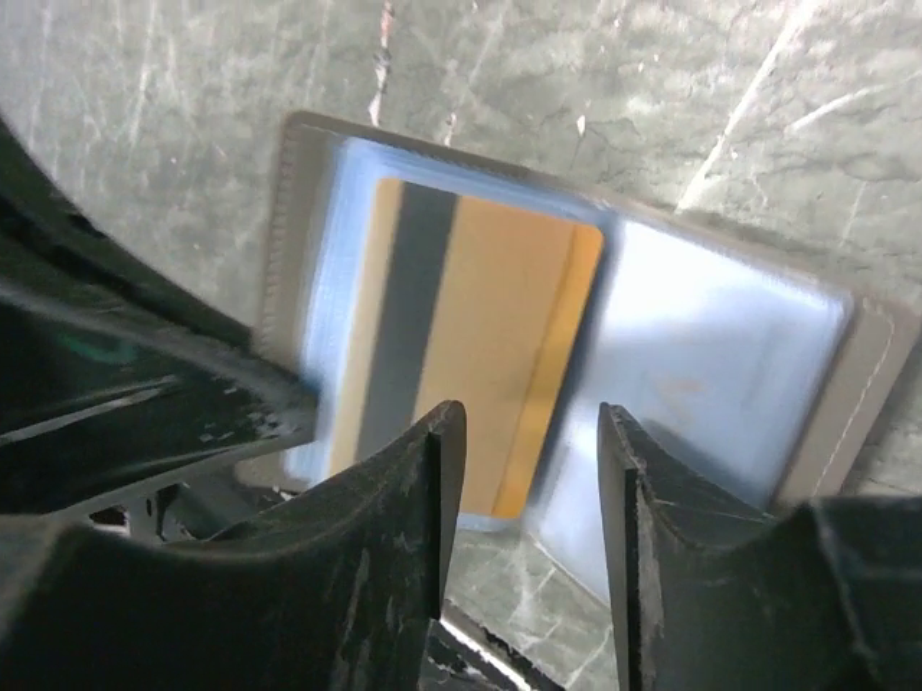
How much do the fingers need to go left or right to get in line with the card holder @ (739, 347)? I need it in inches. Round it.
For the card holder @ (739, 347): 2 in to the right.
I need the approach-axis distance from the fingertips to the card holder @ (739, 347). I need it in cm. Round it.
Close to 1 cm.
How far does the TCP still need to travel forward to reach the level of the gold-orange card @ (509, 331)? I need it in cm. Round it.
It's 2 cm.
